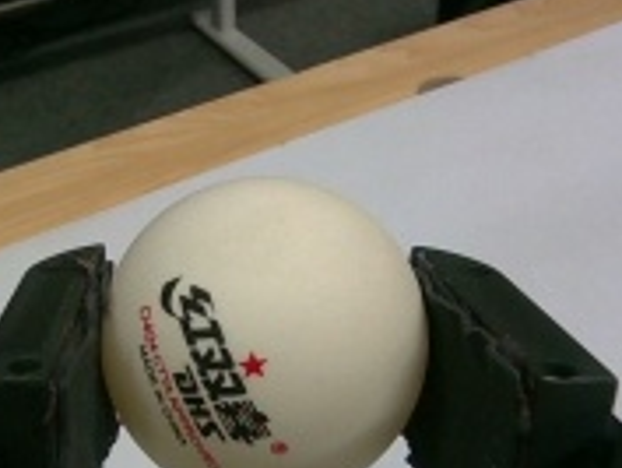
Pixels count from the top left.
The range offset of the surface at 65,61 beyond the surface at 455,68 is 1.29 m.
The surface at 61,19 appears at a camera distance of 2.04 m.
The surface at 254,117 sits 0.51 m from the camera.
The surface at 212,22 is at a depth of 1.93 m.
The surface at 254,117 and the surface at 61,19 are 1.73 m apart.
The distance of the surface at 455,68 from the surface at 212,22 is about 1.46 m.
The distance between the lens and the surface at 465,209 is 0.41 m.
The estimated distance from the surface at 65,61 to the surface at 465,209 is 1.66 m.
